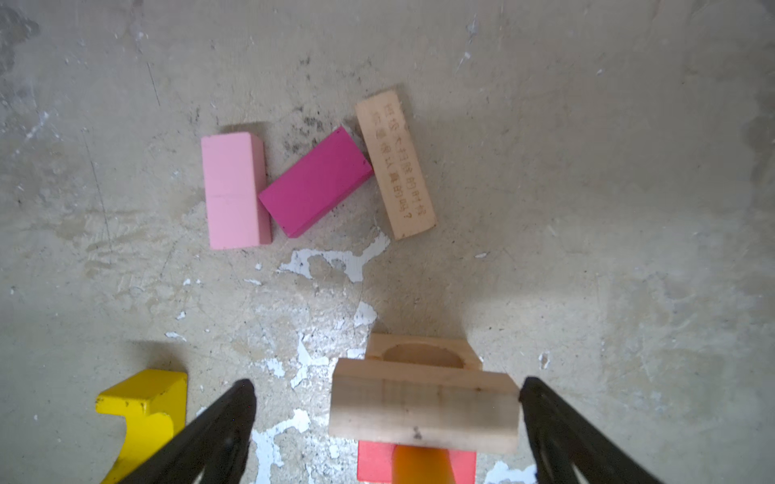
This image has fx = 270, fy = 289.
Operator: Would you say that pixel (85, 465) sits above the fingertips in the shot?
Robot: no
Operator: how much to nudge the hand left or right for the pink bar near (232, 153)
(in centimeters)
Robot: left 8.4 centimeters
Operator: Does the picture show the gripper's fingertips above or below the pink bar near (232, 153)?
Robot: below
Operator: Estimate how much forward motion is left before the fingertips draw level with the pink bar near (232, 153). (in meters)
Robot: ~0.096 meters
